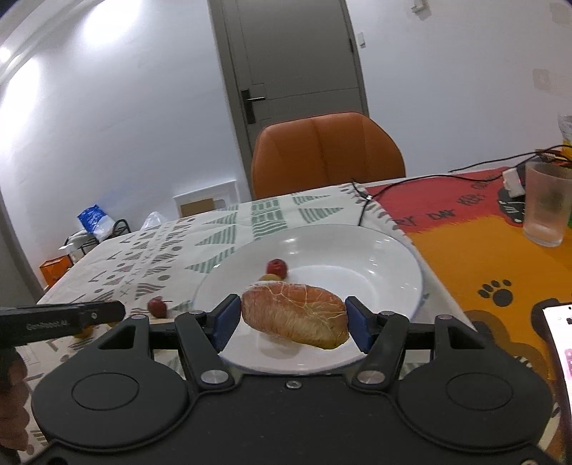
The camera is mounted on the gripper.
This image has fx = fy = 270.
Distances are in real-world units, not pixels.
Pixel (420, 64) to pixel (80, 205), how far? 2430 mm
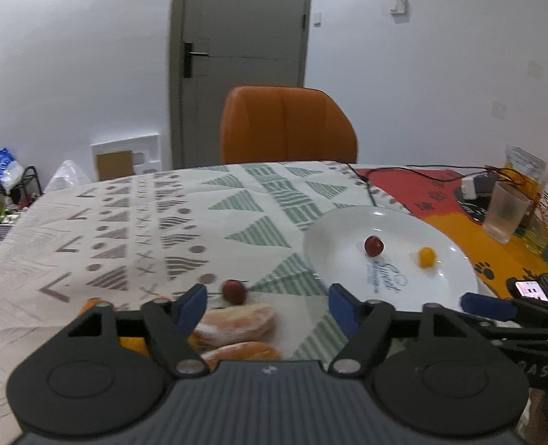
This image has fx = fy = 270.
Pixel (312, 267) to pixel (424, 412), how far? 197 mm
